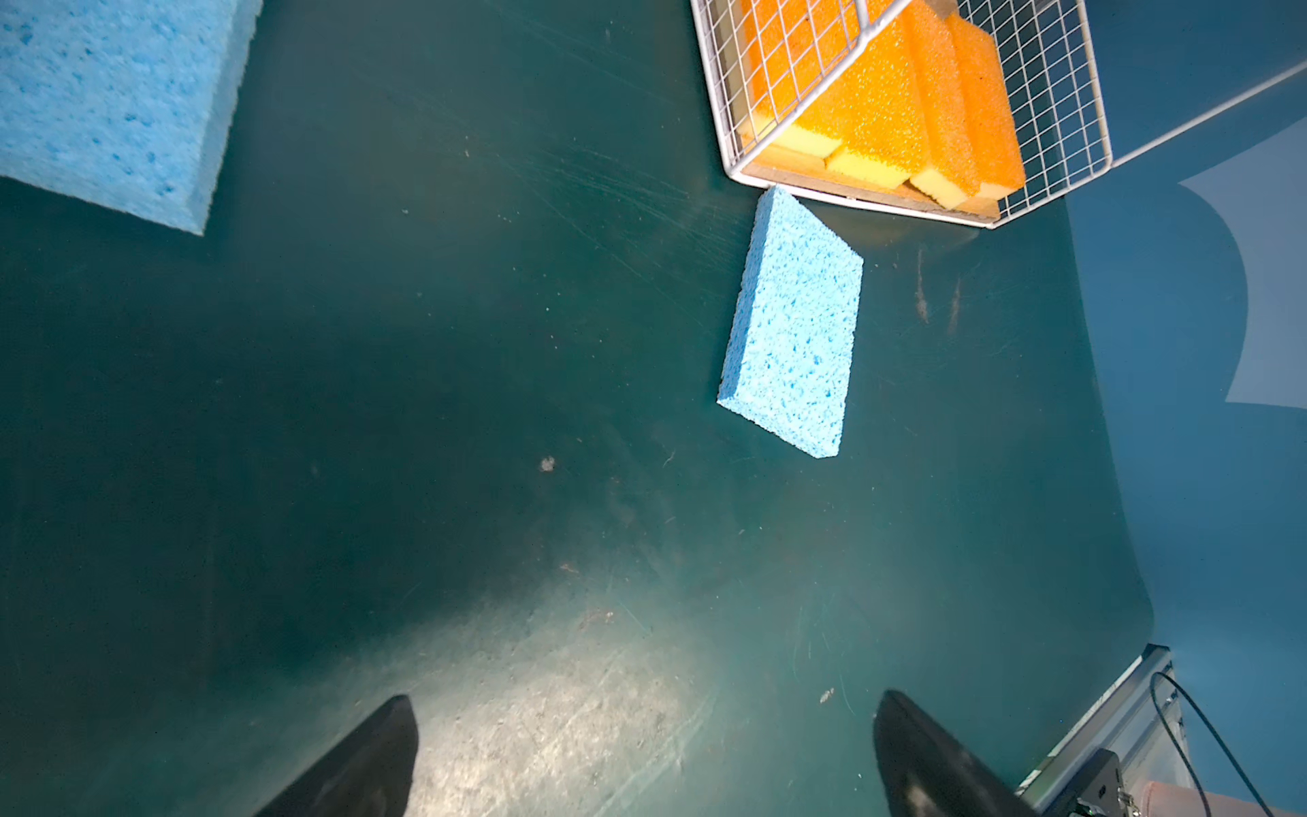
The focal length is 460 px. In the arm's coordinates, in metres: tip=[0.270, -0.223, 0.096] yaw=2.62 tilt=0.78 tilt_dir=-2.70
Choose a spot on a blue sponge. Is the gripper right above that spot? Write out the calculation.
Blue sponge: at (796, 310)
Where the gripper would land: (523, 629)
Gap right in the image ~ 0.133 m
Gap up in the image ~ 0.138 m
Image right, in the arm's axes = (cos(yaw), sin(yaw)) = (cos(2.62), sin(2.62)) = (-0.867, 0.498)
Image up, in the arm's axes = (-sin(yaw), cos(yaw)) = (-0.498, -0.867)
Move = gap right * image right + gap up * image up = 0.133 * (-0.867, 0.498) + 0.138 * (-0.498, -0.867) = (-0.184, -0.053) m
Target = tip + move = (0.270, -0.223) + (-0.184, -0.053) = (0.086, -0.276) m
Length of the move = sqrt((-0.184)**2 + (-0.053)**2) = 0.191 m
Lined up (within 0.02 m)? 0.191 >= 0.02, so no
